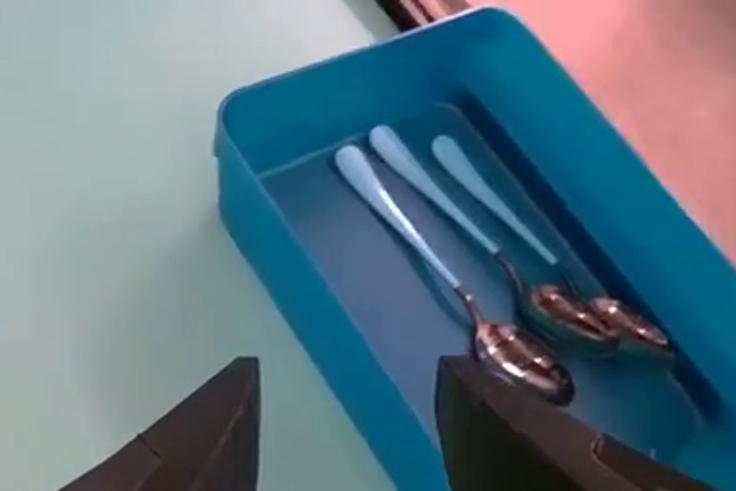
Q1. Left or right of the claw is the blue bin at (717, 283)?
A1. right

Q2. How far does the hand need to go straight ahead to be even with the blue bin at (717, 283)? [cm]
A2. roughly 18.6 cm

